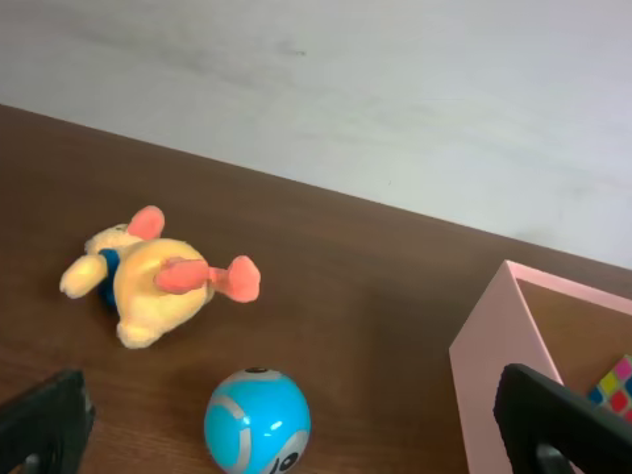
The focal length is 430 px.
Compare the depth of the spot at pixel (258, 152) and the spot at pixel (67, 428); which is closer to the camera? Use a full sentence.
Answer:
Weighing the spot at pixel (258, 152) against the spot at pixel (67, 428) for camera distance, the nearer is the spot at pixel (67, 428).
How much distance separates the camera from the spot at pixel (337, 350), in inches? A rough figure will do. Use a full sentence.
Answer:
The spot at pixel (337, 350) has a depth from the camera of 14in.
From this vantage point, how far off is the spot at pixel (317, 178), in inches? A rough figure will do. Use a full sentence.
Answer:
The distance from the camera to the spot at pixel (317, 178) comes out to 24in.
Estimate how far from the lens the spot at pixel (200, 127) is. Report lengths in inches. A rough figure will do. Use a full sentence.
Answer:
The spot at pixel (200, 127) sits 23in from the camera.
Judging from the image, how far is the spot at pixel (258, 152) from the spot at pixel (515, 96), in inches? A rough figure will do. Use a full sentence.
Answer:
The distance separating the spot at pixel (258, 152) and the spot at pixel (515, 96) is roughly 14in.
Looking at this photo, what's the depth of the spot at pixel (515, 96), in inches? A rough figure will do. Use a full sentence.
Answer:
The spot at pixel (515, 96) sits 22in from the camera.
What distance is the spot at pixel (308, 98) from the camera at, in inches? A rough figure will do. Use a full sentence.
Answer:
The distance from the camera to the spot at pixel (308, 98) is 22in.
